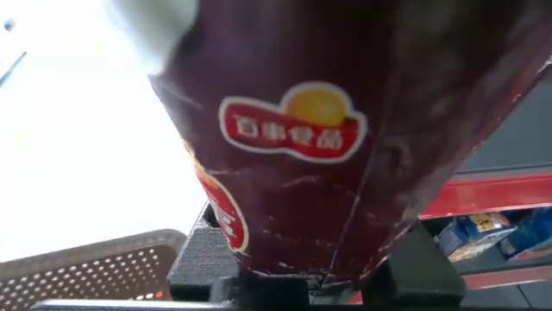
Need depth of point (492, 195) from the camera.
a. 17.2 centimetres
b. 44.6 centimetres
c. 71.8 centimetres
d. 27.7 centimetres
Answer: d
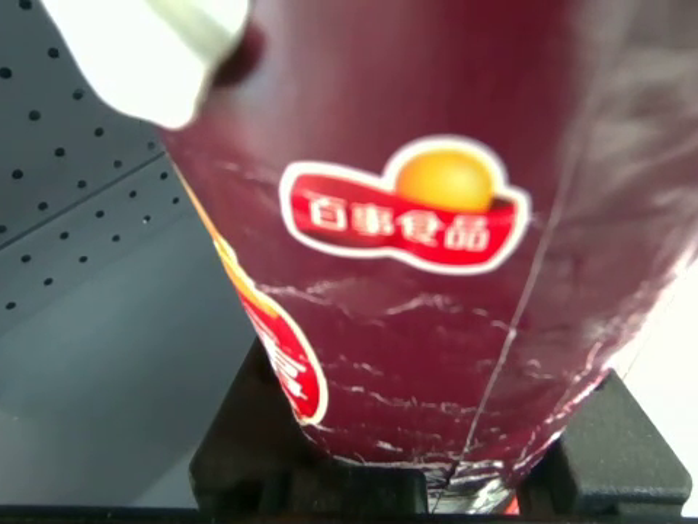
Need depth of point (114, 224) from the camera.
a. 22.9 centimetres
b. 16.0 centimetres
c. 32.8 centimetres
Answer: c
